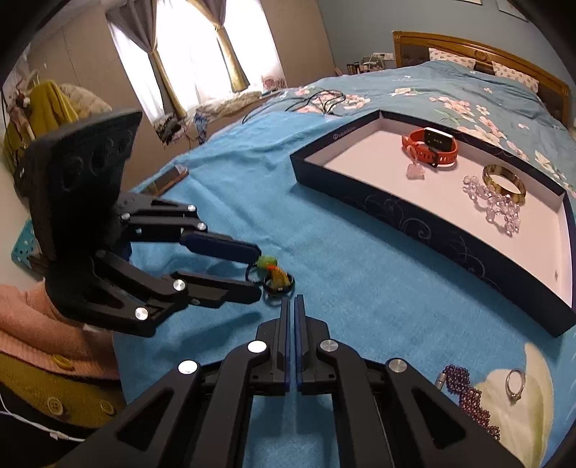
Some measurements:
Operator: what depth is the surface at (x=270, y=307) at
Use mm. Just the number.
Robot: 144
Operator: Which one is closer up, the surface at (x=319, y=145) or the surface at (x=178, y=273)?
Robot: surface at (x=178, y=273)
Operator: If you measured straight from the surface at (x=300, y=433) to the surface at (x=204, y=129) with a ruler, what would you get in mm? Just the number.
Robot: 2198
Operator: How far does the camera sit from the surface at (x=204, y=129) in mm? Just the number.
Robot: 1734
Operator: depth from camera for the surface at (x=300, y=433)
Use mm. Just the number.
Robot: 88
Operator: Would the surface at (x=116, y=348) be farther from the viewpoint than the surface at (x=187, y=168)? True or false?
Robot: false
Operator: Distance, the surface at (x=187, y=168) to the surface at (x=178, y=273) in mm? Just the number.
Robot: 299
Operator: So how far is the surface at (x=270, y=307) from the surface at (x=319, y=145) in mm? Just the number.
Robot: 180
